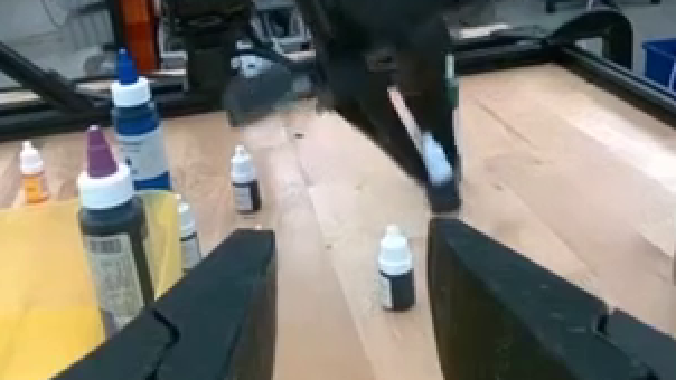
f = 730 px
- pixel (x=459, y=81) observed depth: 76.0 cm
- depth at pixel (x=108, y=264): 36.1 cm
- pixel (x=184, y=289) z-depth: 7.9 cm
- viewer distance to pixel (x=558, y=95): 69.1 cm
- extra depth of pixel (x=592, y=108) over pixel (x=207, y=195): 9.5 cm
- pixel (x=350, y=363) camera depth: 36.8 cm
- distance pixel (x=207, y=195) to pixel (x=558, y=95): 35.0 cm
